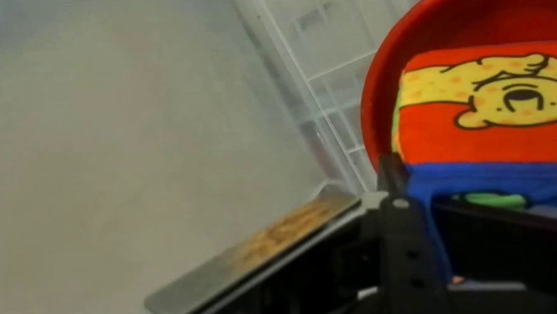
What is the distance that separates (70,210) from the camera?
0.673 ft

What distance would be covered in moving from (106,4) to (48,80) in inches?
2.07

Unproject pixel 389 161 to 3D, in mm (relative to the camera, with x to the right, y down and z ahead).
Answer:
(39, 2, 157)

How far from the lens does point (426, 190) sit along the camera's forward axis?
0.129m

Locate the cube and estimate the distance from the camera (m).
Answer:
(522, 109), 0.133 m

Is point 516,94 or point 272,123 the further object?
point 272,123

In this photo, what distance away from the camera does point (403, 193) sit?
136mm

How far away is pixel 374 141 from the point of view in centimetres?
25.5

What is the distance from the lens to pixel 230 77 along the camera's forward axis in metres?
0.290

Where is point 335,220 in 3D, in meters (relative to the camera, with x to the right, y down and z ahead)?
(0.014, 0.016, 0.114)

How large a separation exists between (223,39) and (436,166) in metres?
0.197

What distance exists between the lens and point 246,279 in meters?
0.094

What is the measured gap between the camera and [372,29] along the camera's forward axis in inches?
10.81

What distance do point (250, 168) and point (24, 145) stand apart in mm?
126

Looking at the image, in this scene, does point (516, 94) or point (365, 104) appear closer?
point (516, 94)

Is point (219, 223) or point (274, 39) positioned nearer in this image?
point (219, 223)

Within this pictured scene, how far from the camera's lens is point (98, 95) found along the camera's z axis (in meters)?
0.222

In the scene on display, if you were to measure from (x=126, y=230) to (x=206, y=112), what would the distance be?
0.266ft
